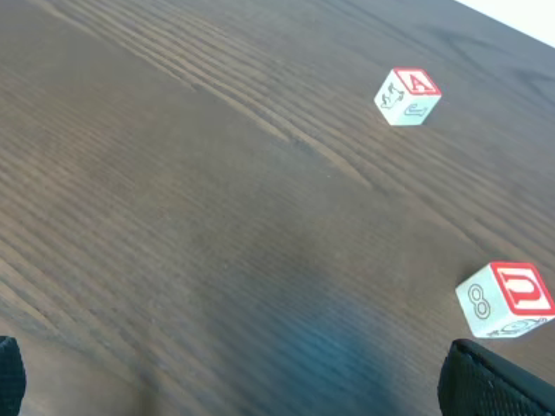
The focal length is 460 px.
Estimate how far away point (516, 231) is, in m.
0.303
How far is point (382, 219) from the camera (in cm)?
28.1
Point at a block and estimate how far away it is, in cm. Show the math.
Location: (503, 297)
Opposite edges: (466, 318), (542, 280)
Size in pixels = sqrt((542 - 466)^2 + (318 - 280)^2) = 85 px
Actual size ≈ 4.3 cm
Distance = focal length * actual size / size in pixels = 460 * 4.3 / 85 = 23.3 cm
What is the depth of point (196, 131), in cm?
29.1
